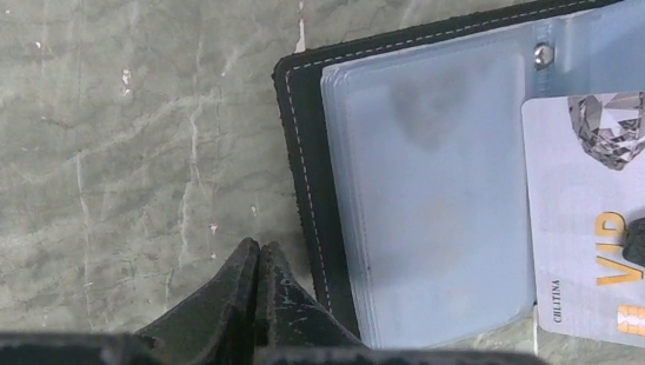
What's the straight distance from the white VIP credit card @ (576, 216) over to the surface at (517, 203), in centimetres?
1.7 centimetres.
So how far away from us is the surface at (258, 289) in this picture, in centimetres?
10.3 centimetres.
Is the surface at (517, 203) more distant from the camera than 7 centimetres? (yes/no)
Yes.
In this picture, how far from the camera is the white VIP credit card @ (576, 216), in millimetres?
158 millimetres.
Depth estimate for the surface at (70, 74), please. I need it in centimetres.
13.0 centimetres.
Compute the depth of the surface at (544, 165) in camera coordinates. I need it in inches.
6.1 inches.
